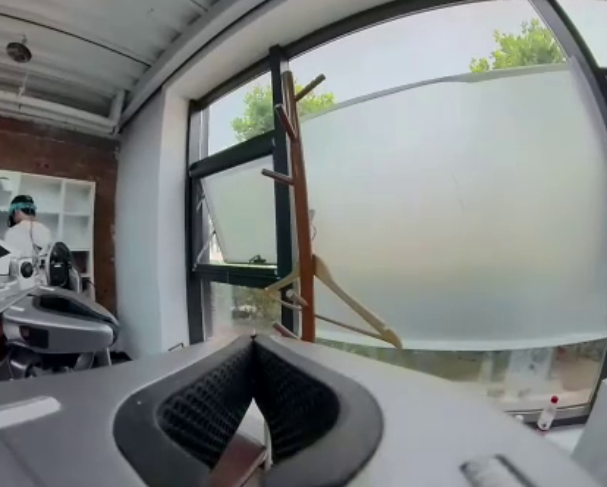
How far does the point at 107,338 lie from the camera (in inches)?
5.91

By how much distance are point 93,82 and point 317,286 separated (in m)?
2.808

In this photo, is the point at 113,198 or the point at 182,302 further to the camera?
the point at 113,198

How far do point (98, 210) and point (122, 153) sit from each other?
715 millimetres

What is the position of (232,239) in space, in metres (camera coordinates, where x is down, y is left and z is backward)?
(-0.022, 0.524, -1.585)

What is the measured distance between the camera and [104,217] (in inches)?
70.28

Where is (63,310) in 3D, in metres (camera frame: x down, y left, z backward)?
(0.081, 0.245, -0.148)

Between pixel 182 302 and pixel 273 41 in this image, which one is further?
pixel 182 302

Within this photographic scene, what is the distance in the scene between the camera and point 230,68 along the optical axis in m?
1.347

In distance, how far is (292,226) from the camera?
47.38 inches

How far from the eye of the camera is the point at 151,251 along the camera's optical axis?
1441 millimetres

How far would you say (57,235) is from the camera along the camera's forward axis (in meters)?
1.220

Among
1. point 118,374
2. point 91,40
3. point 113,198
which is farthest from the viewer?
point 113,198

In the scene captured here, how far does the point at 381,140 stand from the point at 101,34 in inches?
87.45

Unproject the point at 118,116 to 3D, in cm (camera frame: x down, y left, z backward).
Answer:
(-131.2, 188.5, -156.0)

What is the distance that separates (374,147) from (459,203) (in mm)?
490

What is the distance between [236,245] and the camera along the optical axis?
1.574 metres

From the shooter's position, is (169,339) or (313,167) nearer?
(313,167)

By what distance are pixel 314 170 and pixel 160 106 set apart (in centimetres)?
150.1

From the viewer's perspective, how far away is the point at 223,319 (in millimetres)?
1687

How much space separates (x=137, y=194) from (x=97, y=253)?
0.887m

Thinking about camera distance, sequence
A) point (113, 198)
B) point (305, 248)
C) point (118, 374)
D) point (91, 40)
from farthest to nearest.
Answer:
point (113, 198) > point (91, 40) > point (305, 248) > point (118, 374)

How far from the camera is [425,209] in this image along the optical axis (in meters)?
1.001
